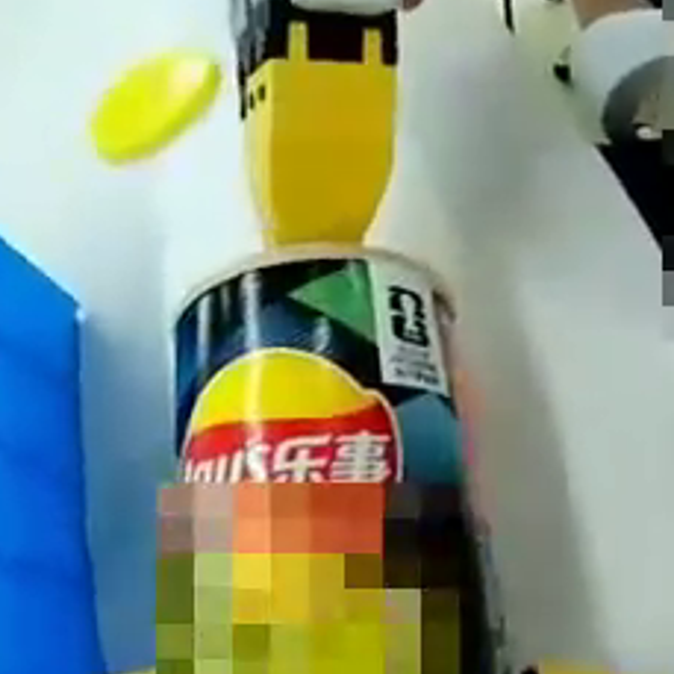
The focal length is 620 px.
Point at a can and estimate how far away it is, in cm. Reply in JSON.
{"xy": [316, 378], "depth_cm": 10.5}
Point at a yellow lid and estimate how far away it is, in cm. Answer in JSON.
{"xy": [160, 98], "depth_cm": 26.5}
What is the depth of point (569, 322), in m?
0.167
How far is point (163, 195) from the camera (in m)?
0.241
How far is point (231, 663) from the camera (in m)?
0.086
